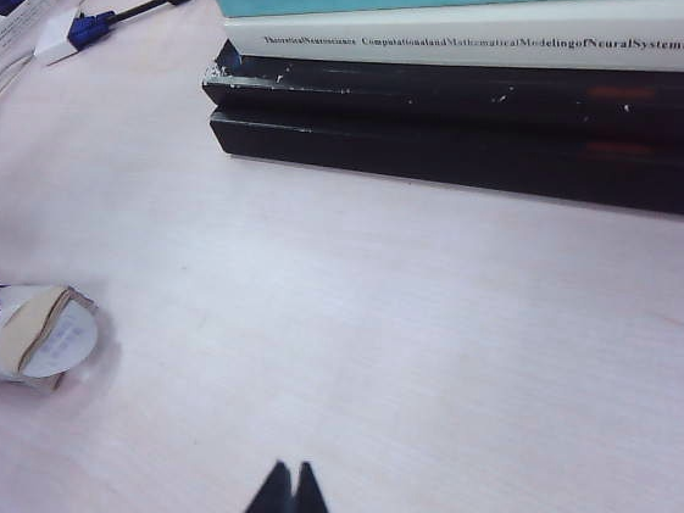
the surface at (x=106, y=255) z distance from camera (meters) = 0.348
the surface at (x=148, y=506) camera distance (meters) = 0.244
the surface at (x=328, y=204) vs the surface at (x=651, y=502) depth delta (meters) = 0.125
